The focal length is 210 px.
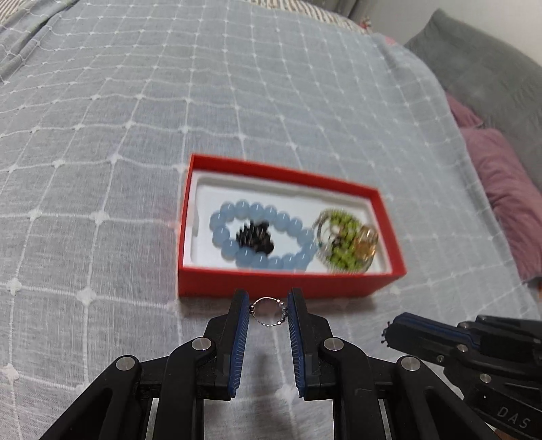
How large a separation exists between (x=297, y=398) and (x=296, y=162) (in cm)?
26.1

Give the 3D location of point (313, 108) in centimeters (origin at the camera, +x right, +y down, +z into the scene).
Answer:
(8.2, -23.0, 43.9)

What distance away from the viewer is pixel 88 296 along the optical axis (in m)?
0.142

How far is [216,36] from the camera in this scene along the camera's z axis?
0.479m

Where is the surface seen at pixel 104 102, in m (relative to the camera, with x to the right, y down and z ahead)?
(-0.236, -0.176, 0.260)

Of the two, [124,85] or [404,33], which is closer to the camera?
[124,85]

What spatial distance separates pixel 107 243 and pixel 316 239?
172 millimetres

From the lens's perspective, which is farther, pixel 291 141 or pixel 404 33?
pixel 404 33

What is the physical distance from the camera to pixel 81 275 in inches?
5.83

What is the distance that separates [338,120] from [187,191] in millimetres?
380

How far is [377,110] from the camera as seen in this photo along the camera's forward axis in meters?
0.553

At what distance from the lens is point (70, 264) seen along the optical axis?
5.84 inches

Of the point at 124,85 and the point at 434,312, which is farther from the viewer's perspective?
the point at 124,85

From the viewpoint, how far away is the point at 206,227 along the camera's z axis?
0.171 m

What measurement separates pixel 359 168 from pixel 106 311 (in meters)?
0.366

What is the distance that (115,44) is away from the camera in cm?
37.9

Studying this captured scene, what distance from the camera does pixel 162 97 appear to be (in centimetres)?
30.1
